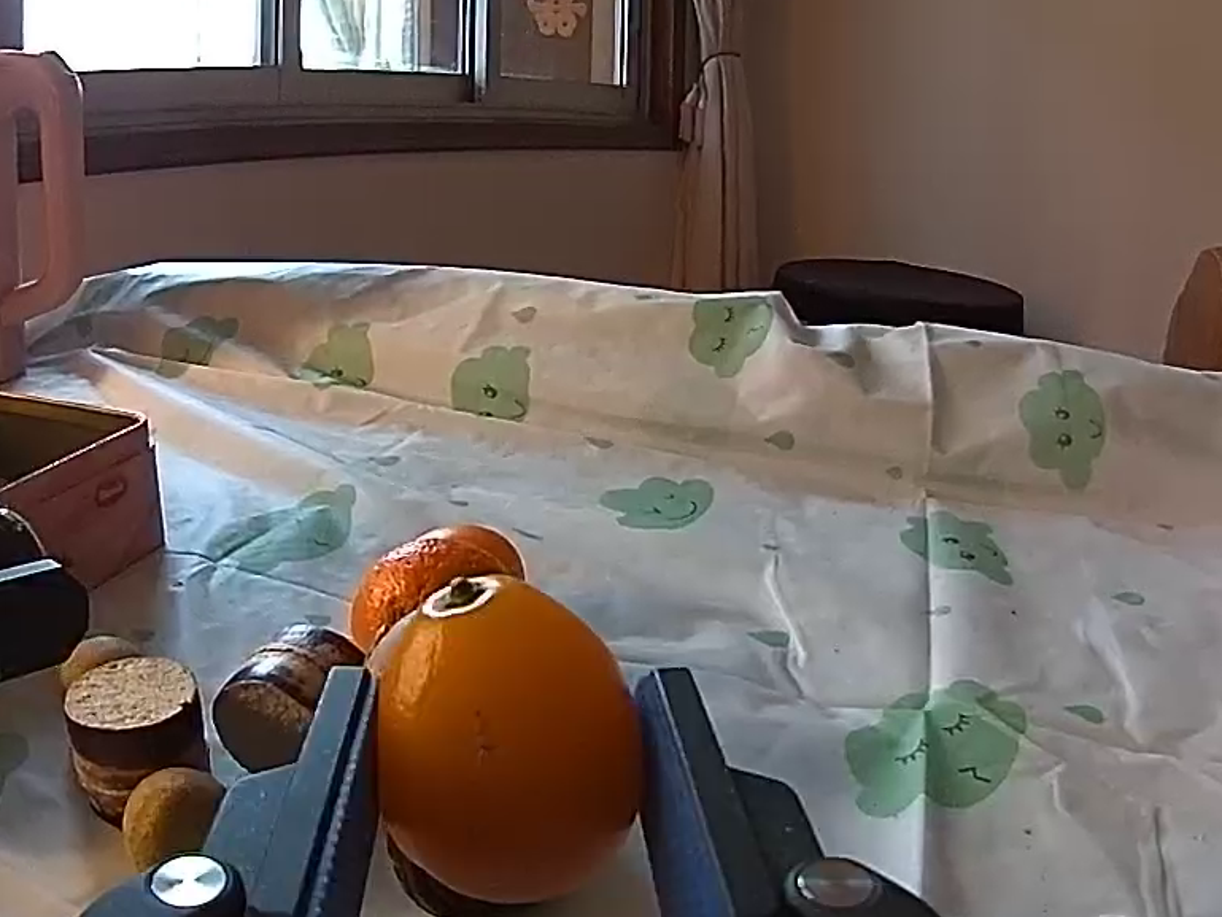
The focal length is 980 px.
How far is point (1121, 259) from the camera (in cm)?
203.2
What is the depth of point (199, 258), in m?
1.487
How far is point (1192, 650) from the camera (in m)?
0.273
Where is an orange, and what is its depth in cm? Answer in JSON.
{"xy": [502, 706], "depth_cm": 10.3}
